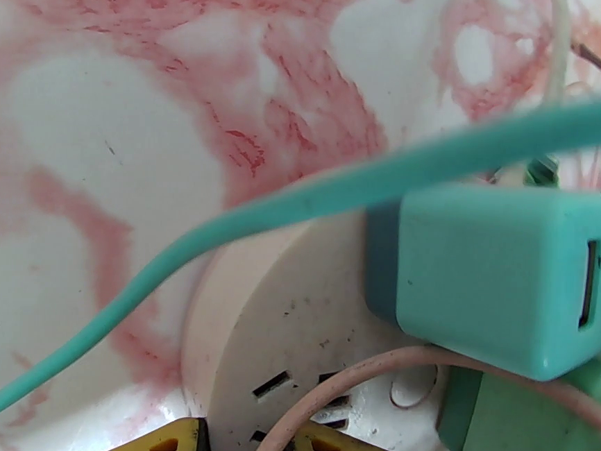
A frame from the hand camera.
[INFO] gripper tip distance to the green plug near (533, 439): 6.6 centimetres.
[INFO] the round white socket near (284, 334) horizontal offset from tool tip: 1.3 centimetres to the right.
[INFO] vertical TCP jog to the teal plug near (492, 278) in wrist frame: 4.8 centimetres up.
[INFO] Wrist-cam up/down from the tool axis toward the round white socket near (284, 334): Up.
